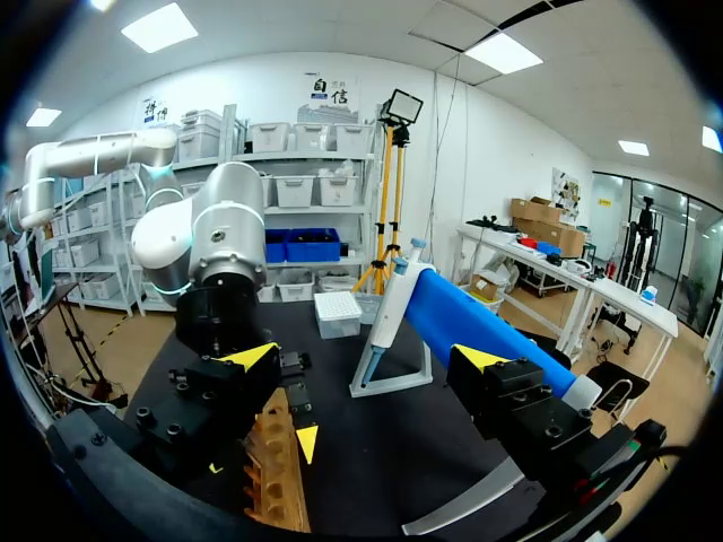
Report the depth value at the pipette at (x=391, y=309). About 0.29 meters.
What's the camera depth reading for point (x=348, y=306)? About 0.60 meters.
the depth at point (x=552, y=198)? About 3.05 meters.
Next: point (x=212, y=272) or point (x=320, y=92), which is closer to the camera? Point (x=212, y=272).
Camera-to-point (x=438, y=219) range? About 2.64 meters.
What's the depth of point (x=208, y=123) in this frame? About 1.34 meters.
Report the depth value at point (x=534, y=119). About 2.53 meters.
